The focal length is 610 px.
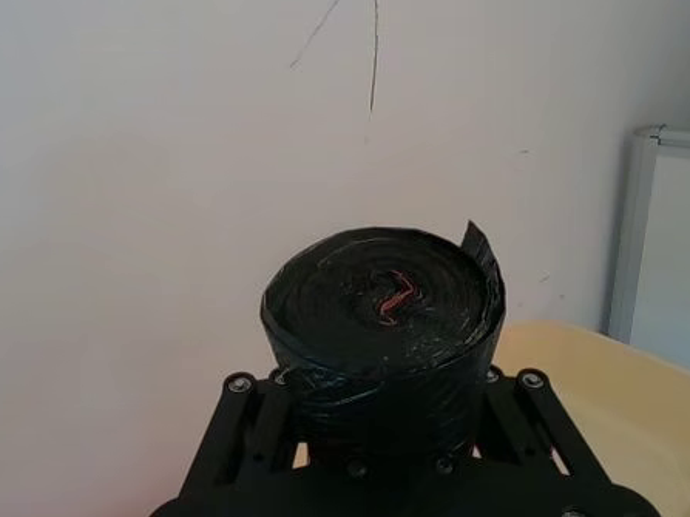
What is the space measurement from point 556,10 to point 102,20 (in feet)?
1.37

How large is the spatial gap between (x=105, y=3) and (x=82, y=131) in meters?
0.07

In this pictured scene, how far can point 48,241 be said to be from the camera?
0.36m

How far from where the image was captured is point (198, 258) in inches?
16.54

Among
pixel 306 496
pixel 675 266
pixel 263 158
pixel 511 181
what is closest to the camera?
pixel 306 496

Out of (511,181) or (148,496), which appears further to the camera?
(511,181)

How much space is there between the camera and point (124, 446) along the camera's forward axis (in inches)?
17.03

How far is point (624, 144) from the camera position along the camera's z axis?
726 millimetres

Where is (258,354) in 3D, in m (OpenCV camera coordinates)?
(-0.067, 0.074, 0.477)

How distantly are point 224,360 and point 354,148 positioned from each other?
187 mm

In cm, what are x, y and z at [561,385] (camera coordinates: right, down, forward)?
(22.7, 13.3, 62.6)

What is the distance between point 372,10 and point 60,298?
11.24 inches

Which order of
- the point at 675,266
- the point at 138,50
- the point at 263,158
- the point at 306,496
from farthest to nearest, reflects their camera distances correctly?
the point at 675,266, the point at 263,158, the point at 138,50, the point at 306,496

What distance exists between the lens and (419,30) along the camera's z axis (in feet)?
1.54

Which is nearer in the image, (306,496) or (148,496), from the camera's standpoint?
(306,496)

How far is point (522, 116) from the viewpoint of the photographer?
1.898 feet

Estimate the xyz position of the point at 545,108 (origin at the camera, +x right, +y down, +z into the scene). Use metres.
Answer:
(0.201, -0.150, 0.599)

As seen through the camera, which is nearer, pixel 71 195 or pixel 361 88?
pixel 71 195

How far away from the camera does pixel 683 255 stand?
0.70m

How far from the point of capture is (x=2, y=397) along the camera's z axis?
37.3 centimetres

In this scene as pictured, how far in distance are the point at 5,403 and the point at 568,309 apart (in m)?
0.62

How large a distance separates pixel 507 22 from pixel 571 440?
47.6 cm

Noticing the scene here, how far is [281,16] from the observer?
0.40 meters
